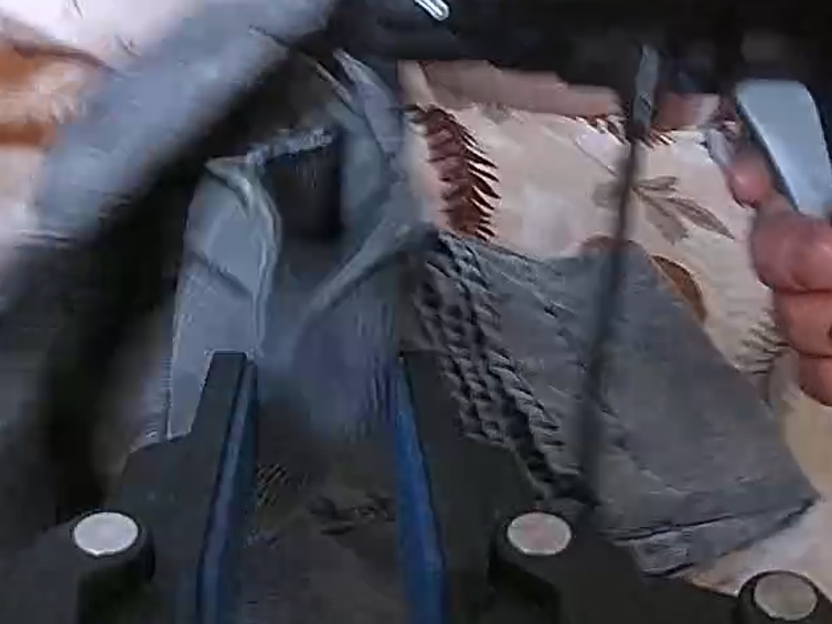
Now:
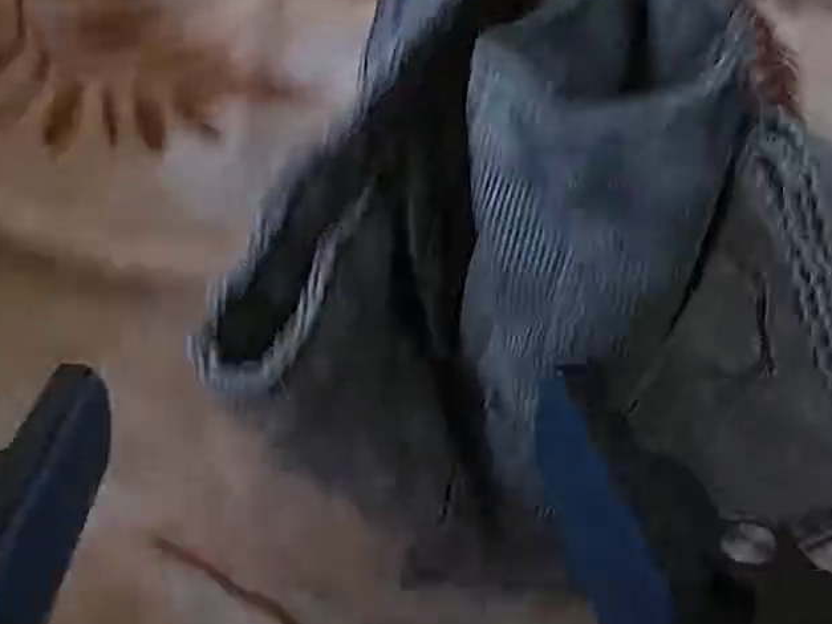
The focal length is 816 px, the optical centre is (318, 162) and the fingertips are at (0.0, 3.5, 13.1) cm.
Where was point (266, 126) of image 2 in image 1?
out of view
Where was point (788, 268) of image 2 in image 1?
[452, 388]
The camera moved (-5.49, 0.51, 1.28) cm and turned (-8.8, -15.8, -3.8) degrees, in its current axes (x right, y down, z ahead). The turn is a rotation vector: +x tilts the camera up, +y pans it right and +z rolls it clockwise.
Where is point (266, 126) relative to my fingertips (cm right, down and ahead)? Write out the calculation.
Match in image 1: out of view, so can't triangulate
Estimated depth ≈ 26.9 cm
Right of the camera = (x − centre x) × depth / focal length = (266 − 318) × 26.9 / 816 = -1.7 cm
Down from the camera = (y − centre y) × depth / focal length = (126 − 162) × 26.9 / 816 = -1.2 cm
From the fingertips = (right, down, depth) − fingertips = (-1.7, -1.2, 26.9) − (0.0, 3.5, 13.1) = (-1.7, -4.7, 13.8) cm
Between the fingers? no
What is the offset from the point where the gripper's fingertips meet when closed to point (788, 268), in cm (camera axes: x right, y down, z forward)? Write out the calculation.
Match in image 1: (452, 388)
Lens distortion: too large to triangulate
Estimated depth ≈ 28.2 cm
Right of the camera ≈ 18.6 cm
Down from the camera ≈ 4.2 cm
From the fingertips = (right, down, depth) − fingertips = (18.6, 4.2, 28.2) − (0.0, 3.5, 13.1) = (18.6, 0.7, 15.1) cm
Between the fingers? no
